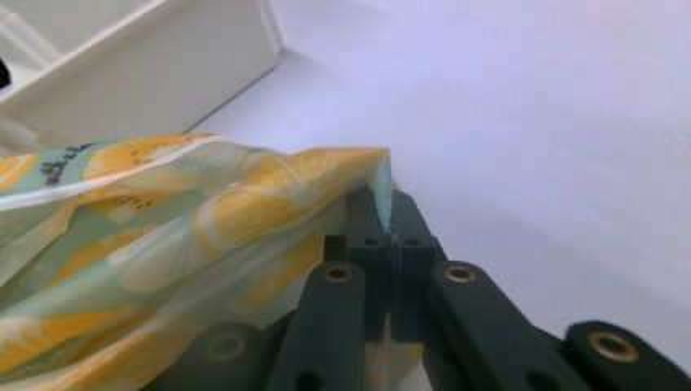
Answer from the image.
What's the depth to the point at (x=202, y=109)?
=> Estimated at 0.253 m.
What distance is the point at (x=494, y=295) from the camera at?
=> Roughly 0.064 m from the viewpoint.
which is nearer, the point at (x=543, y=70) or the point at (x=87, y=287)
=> the point at (x=87, y=287)
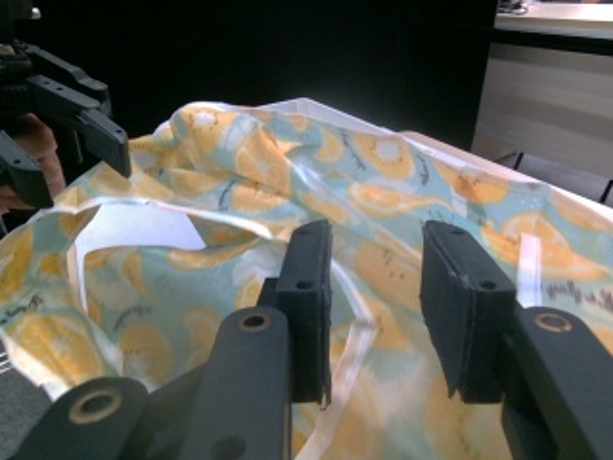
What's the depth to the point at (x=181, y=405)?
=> Estimated at 0.066 m.
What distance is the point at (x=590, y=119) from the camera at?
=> Roughly 1.302 m from the viewpoint.
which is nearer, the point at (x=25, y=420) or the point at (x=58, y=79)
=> the point at (x=58, y=79)
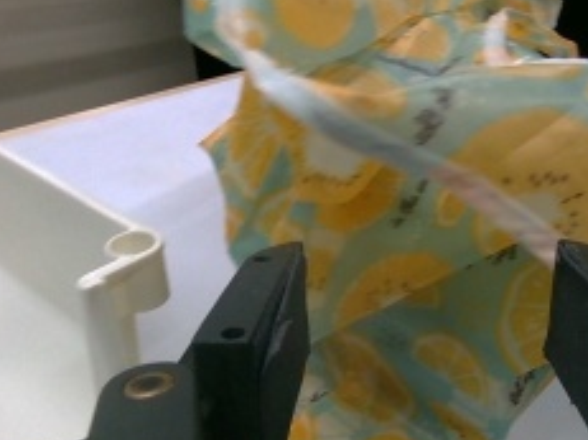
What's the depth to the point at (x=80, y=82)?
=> Estimated at 1.805 m.
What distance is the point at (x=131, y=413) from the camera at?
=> Roughly 0.064 m from the viewpoint.
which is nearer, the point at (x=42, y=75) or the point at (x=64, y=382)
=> the point at (x=64, y=382)
